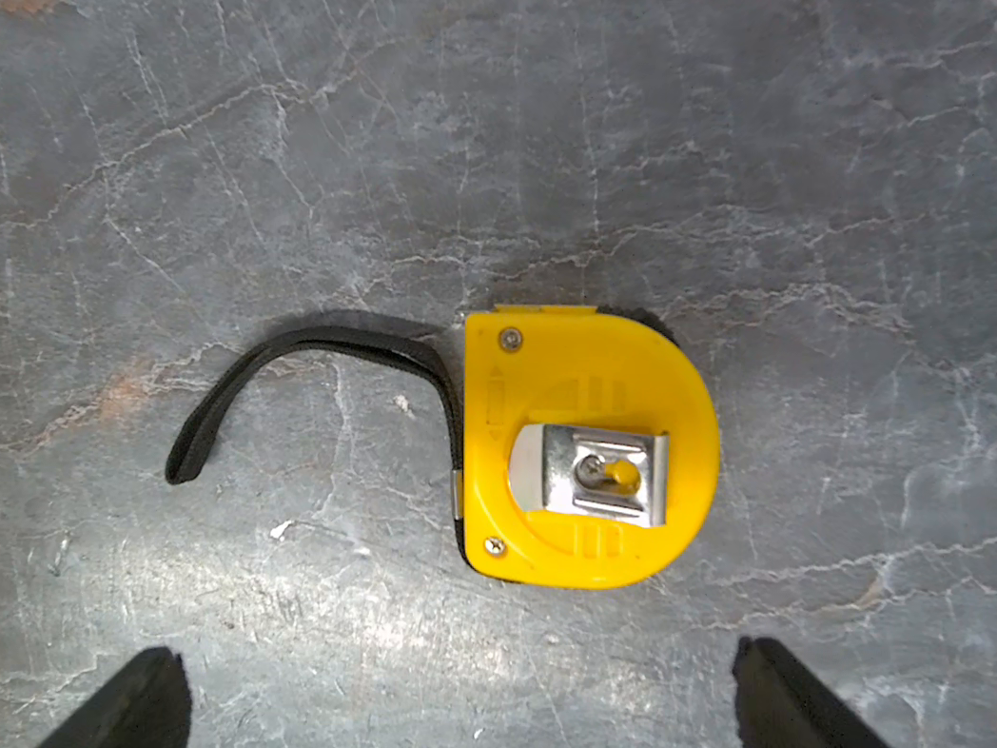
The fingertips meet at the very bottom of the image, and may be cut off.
claw tip to the loose yellow tape near (588, 449) distance (centimeters): 5.6
